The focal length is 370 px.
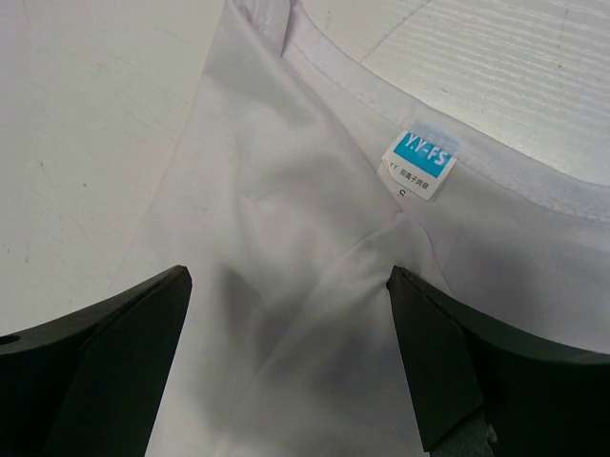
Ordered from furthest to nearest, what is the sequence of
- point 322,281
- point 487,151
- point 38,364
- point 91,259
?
1. point 91,259
2. point 322,281
3. point 487,151
4. point 38,364

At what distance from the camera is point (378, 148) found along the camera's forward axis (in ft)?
0.50

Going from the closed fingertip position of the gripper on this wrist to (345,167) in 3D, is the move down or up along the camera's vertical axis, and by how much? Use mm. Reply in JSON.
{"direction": "up", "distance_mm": 45}

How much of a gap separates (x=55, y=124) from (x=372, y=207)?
191 mm

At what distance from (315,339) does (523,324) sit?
3.19 inches

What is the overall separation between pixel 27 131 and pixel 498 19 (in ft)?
0.84

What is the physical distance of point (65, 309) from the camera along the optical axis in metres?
0.22

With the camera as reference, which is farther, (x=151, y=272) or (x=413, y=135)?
(x=151, y=272)

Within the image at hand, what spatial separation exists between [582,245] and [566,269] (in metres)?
0.01

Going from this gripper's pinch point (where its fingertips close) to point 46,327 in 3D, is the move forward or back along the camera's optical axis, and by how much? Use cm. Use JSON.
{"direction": "back", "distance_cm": 6.5}

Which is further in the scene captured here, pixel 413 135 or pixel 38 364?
pixel 413 135

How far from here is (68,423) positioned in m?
0.07

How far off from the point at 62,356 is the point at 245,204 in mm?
111

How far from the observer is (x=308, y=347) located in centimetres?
16.2

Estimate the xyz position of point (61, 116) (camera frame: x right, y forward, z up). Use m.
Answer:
(-0.141, 0.213, 0.068)

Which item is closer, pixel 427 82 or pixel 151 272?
pixel 427 82

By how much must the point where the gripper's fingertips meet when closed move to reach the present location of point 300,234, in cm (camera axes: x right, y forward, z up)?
(0.4, 1.6, 1.6)

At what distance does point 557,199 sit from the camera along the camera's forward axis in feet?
0.43

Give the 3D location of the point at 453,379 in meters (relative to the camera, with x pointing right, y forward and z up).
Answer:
(0.035, 0.089, -0.035)

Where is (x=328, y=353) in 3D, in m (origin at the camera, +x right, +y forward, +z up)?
(0.010, 0.160, -0.051)

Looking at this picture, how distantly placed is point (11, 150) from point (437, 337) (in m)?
0.27

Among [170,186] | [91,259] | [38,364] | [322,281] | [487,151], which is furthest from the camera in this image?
[91,259]

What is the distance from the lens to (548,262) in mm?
133

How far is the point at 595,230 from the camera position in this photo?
0.13 metres

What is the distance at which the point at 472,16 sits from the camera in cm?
13.9

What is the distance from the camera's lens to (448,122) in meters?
0.14

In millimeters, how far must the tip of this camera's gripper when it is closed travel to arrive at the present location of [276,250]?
23
